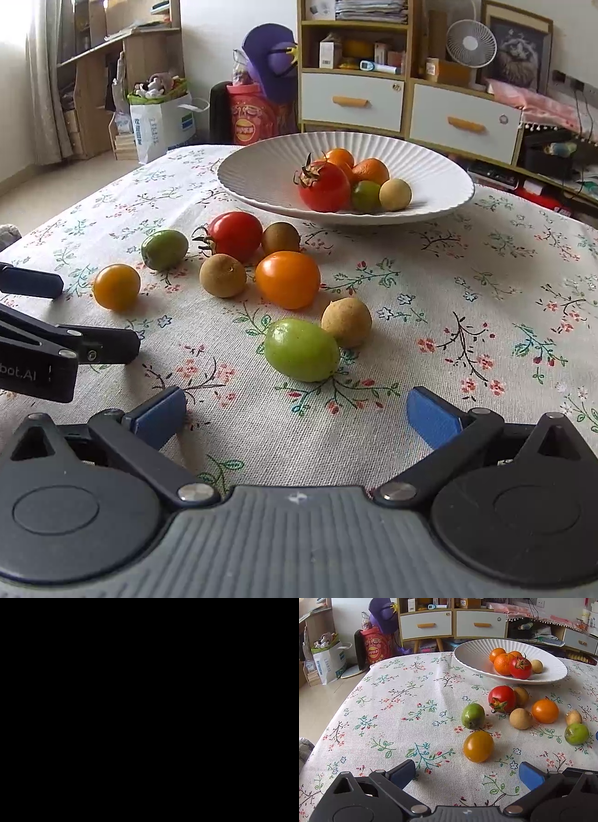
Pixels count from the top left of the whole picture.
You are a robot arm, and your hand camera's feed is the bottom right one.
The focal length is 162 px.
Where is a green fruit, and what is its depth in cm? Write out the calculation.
Position in the image: (473, 716)
Opposite edges: (471, 729), (475, 702)
Size in pixels = √((475 − 471)² + (729 − 702)²) = 27 px
Physical size ≈ 3.1 cm
Distance from the camera = focal length × physical size ÷ size in pixels = 162 × 3.1 ÷ 27 = 18.6 cm
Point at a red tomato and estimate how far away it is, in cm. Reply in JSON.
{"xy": [502, 699], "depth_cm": 19.6}
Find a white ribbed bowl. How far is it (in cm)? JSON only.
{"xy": [472, 656], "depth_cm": 29.2}
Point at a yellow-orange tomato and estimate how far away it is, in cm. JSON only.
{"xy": [477, 746], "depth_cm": 14.5}
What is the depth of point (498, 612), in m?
0.925
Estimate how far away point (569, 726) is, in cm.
17.0
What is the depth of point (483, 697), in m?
0.235
